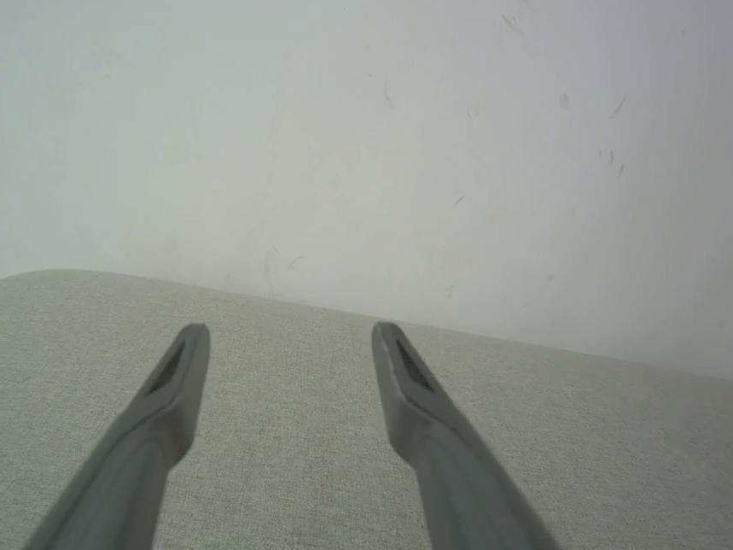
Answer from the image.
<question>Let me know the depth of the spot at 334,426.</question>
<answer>298 mm.</answer>
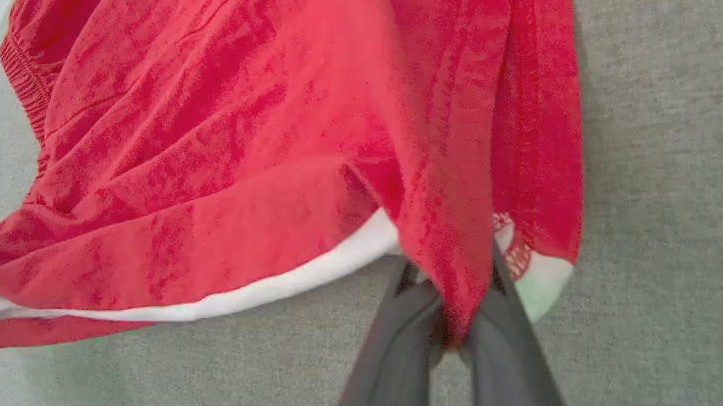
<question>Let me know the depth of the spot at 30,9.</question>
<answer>336 mm.</answer>
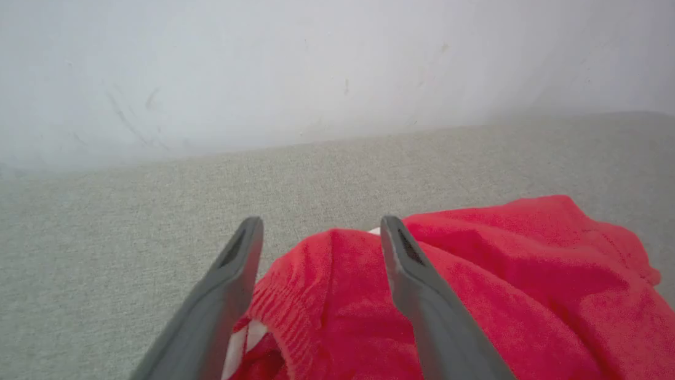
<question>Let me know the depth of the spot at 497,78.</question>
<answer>430 mm.</answer>
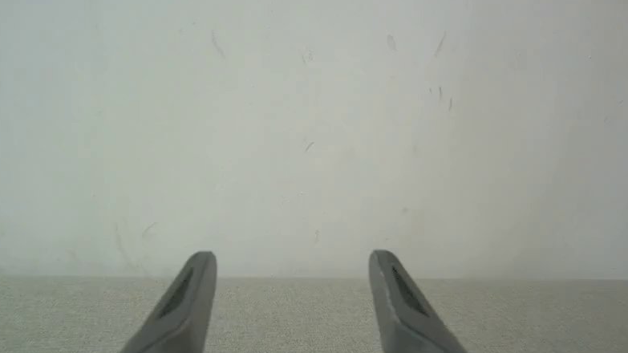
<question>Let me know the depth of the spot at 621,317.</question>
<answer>397 mm.</answer>
